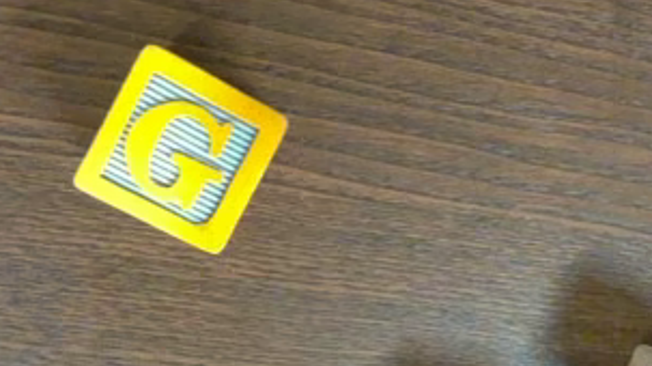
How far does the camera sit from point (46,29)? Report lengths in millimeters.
~157 millimeters.
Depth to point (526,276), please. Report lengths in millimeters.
~179 millimeters.
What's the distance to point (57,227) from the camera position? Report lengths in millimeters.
~161 millimeters.
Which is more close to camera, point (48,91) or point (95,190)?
Point (95,190).
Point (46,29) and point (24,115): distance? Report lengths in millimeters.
~20 millimeters.
